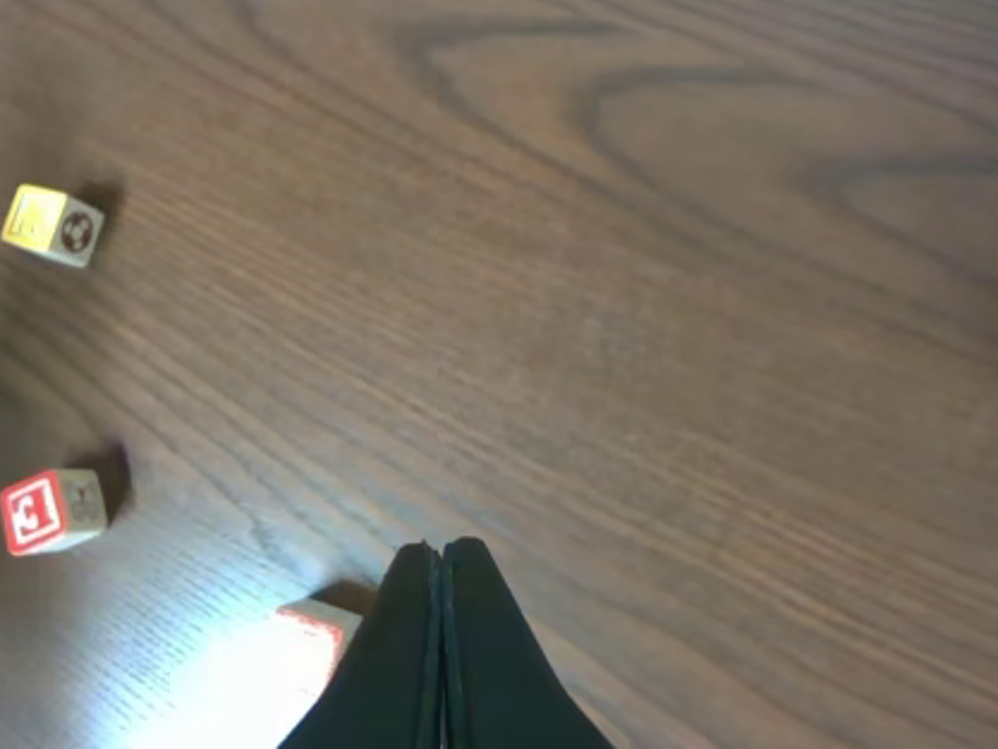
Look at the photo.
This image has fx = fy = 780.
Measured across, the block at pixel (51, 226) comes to 30 mm.
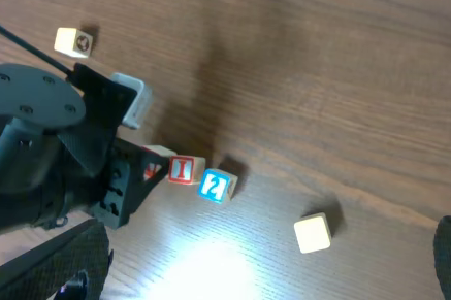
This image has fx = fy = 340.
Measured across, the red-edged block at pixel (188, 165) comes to 38 mm.
